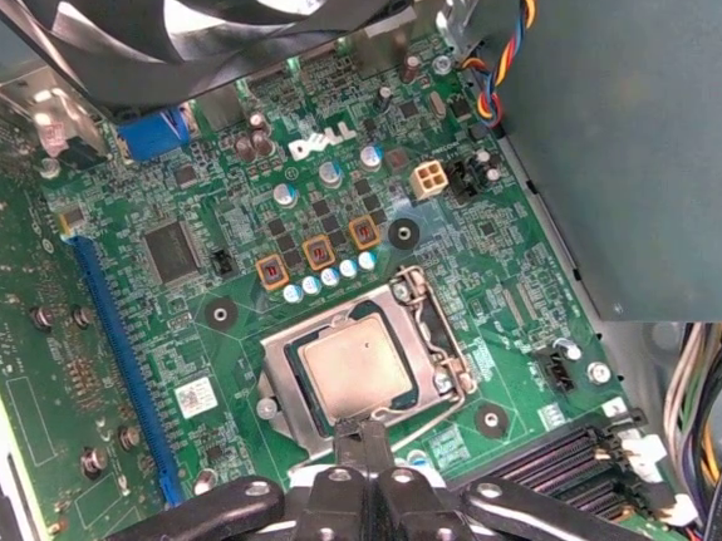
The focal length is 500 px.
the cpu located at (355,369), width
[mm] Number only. 32
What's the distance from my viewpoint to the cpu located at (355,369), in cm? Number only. 17.7
